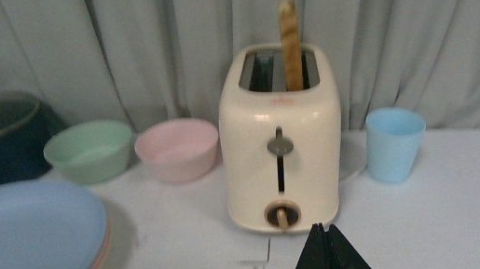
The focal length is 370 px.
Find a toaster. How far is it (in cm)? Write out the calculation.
Pixel: (280, 135)
Endpoints: (220, 138), (339, 138)
Apparent size = 339 − 220 = 119 px
Actual size ≈ 12.1 cm
Depth = focal length × actual size ÷ apparent size = 370 × 12.1 ÷ 119 = 37.6 cm
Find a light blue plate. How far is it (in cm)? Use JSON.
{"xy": [43, 228], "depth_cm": 43.5}
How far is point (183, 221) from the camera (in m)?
0.46
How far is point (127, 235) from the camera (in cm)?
43.8
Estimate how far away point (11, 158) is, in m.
0.49
